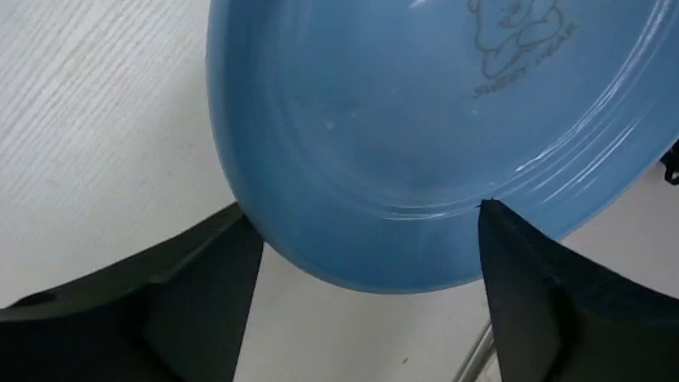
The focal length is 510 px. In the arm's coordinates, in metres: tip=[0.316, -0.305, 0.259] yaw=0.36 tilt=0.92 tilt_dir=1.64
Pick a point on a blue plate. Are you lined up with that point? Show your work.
Blue plate: at (456, 22)
Spot straight below the gripper: (355, 204)
Offset right in the picture ≈ 0.025 m
Offset up in the picture ≈ 0.056 m
Picture right, in the arm's axes = (cos(yaw), sin(yaw)) = (cos(0.36), sin(0.36)) = (0.936, 0.352)
Picture up, in the arm's axes = (-sin(yaw), cos(yaw)) = (-0.352, 0.936)
Move = offset right · picture right + offset up · picture up = 0.025 · (0.936, 0.352) + 0.056 · (-0.352, 0.936) = (0.004, 0.061) m
New position = tip + move = (0.316, -0.305) + (0.004, 0.061) = (0.320, -0.244) m
Distance to move = √(0.004² + 0.061²) = 0.061 m
Lined up (within 0.02 m)? 0.061 ≥ 0.02, so no
